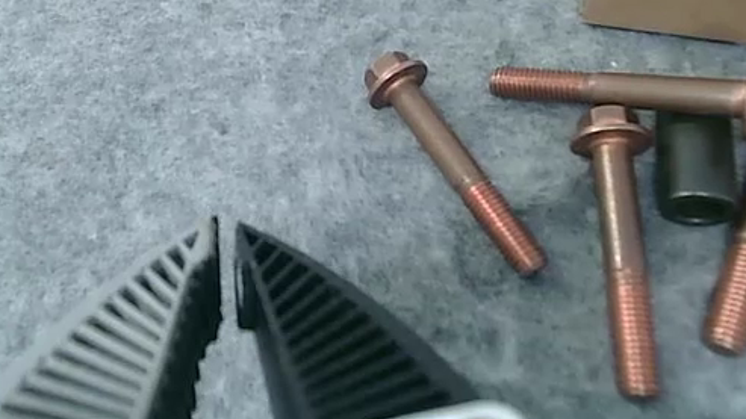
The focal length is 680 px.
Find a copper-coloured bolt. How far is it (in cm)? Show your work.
Pixel: (610, 136)
Endpoints: (610, 106), (618, 385)
Size in pixels = sqrt((618 - 610)^2 + (385 - 106)^2) = 279 px
Actual size ≈ 6.7 cm
Distance = focal length * actual size / size in pixels = 680 * 6.7 / 279 = 16.3 cm
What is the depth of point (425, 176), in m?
0.190
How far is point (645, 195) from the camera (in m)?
0.180
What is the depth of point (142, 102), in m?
0.209
